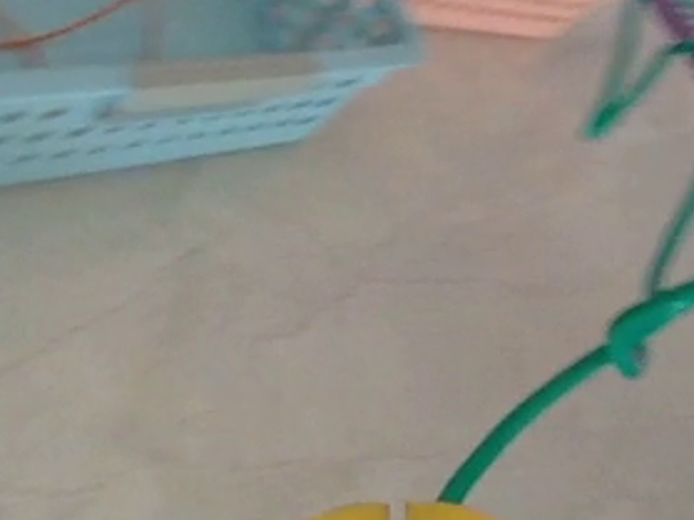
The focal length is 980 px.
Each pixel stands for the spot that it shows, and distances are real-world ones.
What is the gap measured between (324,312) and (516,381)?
103mm

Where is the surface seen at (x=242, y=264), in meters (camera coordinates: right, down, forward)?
(-0.042, 0.002, 0.406)

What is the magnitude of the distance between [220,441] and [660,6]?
2.007ft

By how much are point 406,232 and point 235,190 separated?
91 millimetres

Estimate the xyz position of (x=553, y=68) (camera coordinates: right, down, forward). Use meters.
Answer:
(0.132, -0.122, 0.612)

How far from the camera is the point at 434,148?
0.508 meters

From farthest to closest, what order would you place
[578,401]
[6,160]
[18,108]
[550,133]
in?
[550,133]
[578,401]
[6,160]
[18,108]

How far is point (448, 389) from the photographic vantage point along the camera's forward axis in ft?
1.421

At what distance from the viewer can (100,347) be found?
354mm

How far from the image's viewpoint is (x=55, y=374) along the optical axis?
340mm

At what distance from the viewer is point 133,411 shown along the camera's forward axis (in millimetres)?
349

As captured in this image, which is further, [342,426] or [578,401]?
[578,401]

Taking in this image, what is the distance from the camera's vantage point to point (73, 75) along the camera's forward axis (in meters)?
0.298

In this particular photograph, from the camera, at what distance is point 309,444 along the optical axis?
0.382 metres

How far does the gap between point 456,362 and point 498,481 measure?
0.182 ft

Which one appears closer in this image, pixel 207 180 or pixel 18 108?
pixel 18 108

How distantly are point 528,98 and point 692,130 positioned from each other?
0.541 feet

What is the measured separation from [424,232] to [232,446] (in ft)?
0.518

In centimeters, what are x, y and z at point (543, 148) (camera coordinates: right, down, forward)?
(11.5, -6.5, 56.2)

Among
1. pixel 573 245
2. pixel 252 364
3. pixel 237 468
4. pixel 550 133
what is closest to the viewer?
pixel 237 468

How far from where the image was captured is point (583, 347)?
496 millimetres

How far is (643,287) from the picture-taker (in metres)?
0.550

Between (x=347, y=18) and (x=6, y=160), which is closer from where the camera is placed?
(x=6, y=160)
